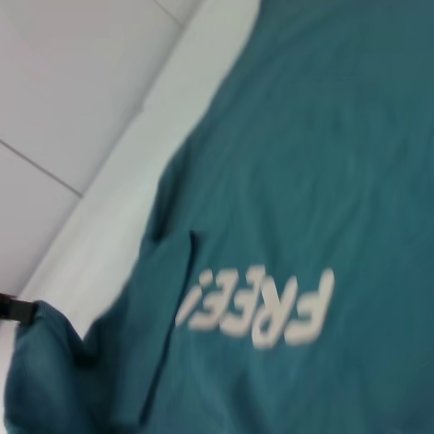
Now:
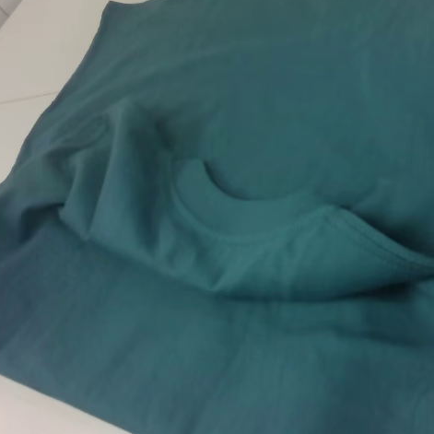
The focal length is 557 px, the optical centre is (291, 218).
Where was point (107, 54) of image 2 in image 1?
[265, 33]
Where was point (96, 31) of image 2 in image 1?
[255, 21]
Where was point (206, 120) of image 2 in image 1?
[345, 49]
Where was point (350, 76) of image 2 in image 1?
out of view
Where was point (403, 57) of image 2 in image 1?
out of view
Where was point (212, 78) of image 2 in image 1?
[347, 22]
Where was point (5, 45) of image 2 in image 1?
[187, 53]
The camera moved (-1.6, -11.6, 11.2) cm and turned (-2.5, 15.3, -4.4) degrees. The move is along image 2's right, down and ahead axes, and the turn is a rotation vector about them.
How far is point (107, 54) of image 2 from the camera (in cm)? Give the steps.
In image 1: (265, 33)
Lens distortion: small
Without the rotation = (265, 33) rotated by (2.5, -15.3, 4.4) degrees = (125, -11)
Parallax in y = -11 − 54 = -65 px
Pixels from centre = -11 − 218 = -229 px
Depth = (focal length × move down − pixels from centre × move ahead) / parallax = (557 × (-11.6) − (-229) × 11.2) / (-65) = (-6461.2 − (-2564.8)) / (-65) = -3896.4 / (-65) = 59.9 cm
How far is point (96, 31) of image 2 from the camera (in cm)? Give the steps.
In image 1: (255, 21)
Lens distortion: small
Without the rotation = (255, 21) rotated by (2.5, -15.3, 4.4) degrees = (115, -26)
Parallax in y = -26 − 31 = -57 px
Pixels from centre = -26 − 218 = -244 px
Depth = (focal length × move down − pixels from centre × move ahead) / parallax = (557 × (-11.6) − (-244) × 11.2) / (-57) = (-6461.2 − (-2732.8)) / (-57) = -3728.4 / (-57) = 65.4 cm
